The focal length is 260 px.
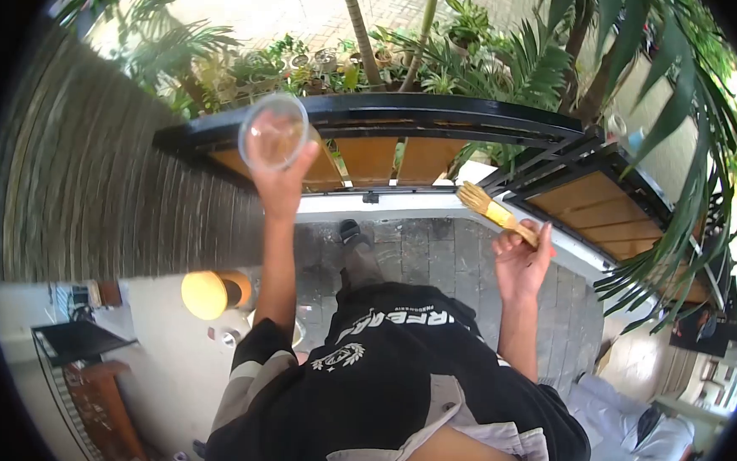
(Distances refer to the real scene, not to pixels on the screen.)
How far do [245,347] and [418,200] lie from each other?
97.1 centimetres

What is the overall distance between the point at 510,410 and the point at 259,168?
1.208 ft

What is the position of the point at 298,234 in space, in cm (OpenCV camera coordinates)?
(-42.7, 2.3, 153.2)

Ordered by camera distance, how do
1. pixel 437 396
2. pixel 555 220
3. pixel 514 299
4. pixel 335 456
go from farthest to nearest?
pixel 555 220 → pixel 514 299 → pixel 437 396 → pixel 335 456

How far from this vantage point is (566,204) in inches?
32.02

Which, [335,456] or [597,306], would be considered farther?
[597,306]

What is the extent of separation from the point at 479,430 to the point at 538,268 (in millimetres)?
238

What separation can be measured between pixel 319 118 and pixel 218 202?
20.80 inches

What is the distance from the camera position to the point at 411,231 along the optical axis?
4.710 ft

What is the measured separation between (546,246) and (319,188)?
2.646 feet

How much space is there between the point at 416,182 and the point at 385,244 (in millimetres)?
521

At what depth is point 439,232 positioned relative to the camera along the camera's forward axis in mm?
1419

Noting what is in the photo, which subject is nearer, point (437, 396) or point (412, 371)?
point (437, 396)

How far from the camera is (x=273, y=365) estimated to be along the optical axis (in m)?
0.239

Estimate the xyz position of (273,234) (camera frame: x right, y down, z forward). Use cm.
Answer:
(-12.3, 0.5, 31.9)

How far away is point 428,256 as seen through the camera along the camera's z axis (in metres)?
1.404

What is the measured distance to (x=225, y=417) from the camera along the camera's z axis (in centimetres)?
16.0

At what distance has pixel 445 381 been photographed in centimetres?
19.5

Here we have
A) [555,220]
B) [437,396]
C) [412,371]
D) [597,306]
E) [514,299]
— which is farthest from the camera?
[597,306]

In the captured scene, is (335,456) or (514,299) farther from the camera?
(514,299)

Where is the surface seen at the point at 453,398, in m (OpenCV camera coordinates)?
(0.068, 0.139, 0.173)

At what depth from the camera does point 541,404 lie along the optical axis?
16.8 cm

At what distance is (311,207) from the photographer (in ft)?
3.794
